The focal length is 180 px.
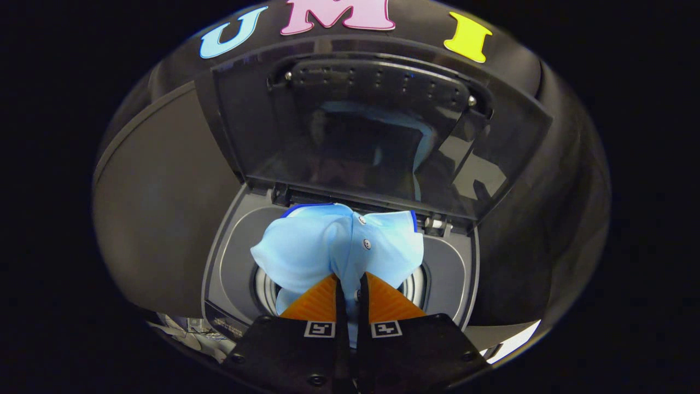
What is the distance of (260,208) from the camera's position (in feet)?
0.547

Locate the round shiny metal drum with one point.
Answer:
(418,284)

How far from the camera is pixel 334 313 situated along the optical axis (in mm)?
80

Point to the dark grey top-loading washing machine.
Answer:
[229, 257]
